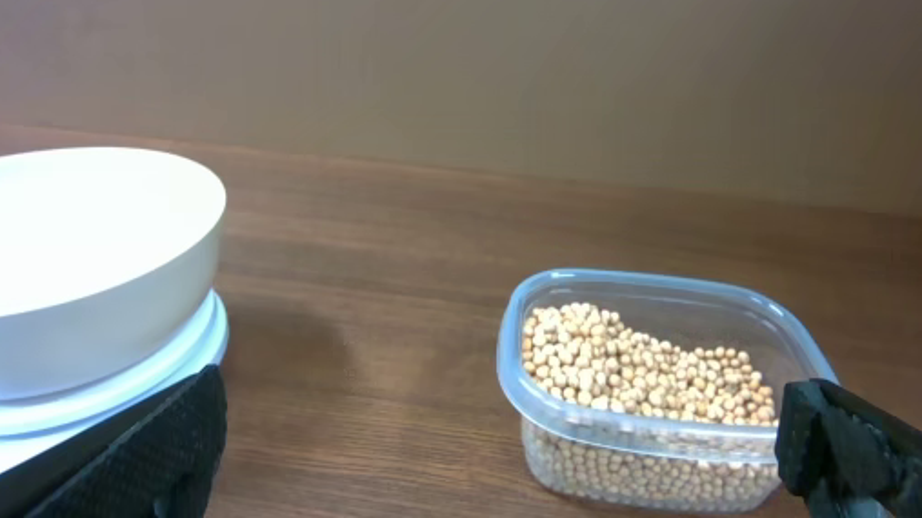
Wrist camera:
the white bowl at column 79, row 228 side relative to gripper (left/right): Left.
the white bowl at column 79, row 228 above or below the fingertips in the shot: Above.
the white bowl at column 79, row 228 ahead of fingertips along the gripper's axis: 240 mm.
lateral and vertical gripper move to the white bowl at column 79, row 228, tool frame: Left by 265 mm, then down by 97 mm.
